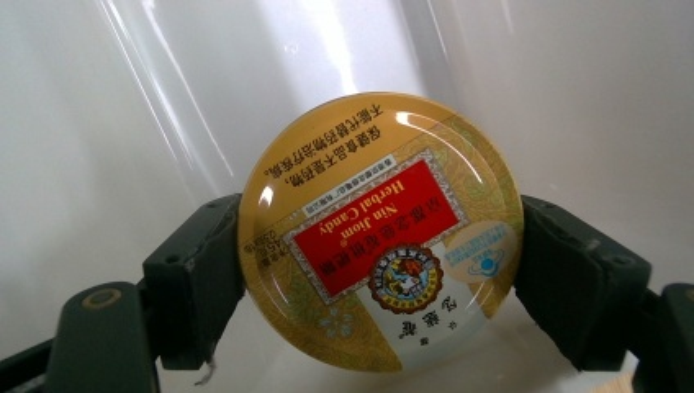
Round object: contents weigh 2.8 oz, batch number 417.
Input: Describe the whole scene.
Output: A round gold tin of Nin Jiom Herbal Candy sits between two black gripper jaws, with its label upside down to the camera. The lid has a red panel, a round emblem and Chinese writing. Behind it is a shiny, smooth white surface with bright reflections.
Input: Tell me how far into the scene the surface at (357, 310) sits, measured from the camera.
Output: 7.6 centimeters.
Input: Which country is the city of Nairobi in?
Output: Kenya
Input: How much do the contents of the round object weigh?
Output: 2.8 oz
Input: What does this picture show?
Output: It shows a gold Nin Jiom Herbal Candy tin between the black jaws of a gripper, against a glossy white surface.
